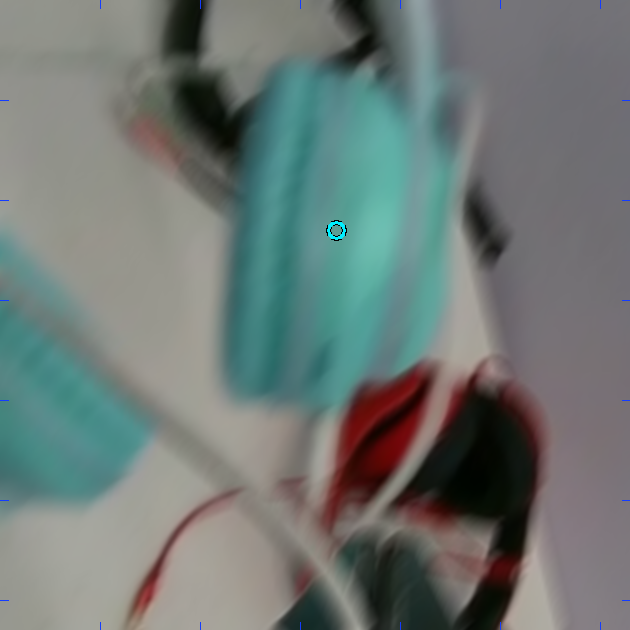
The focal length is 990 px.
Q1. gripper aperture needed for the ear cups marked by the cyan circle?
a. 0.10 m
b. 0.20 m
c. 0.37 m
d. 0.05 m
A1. d. 0.05 m

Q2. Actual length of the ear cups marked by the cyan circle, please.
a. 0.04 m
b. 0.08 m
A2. b. 0.08 m

